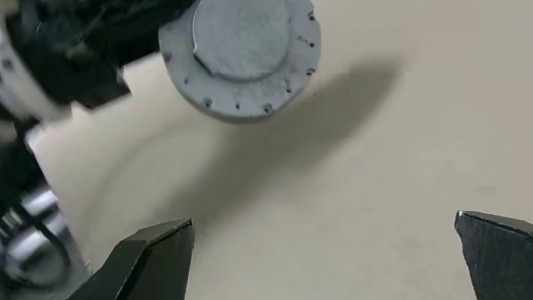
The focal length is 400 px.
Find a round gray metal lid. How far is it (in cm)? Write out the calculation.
Pixel: (240, 54)
Edge pixels: (191, 7), (305, 86)
Apparent span = sqrt((305 - 191)^2 + (86 - 7)^2) = 139 px
Real span ≈ 7.2 cm
Depth = focal length * real span / apparent span = 400 * 7.2 / 139 = 20.7 cm
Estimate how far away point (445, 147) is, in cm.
20.0
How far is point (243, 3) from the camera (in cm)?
20.8
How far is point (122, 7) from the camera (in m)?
0.195
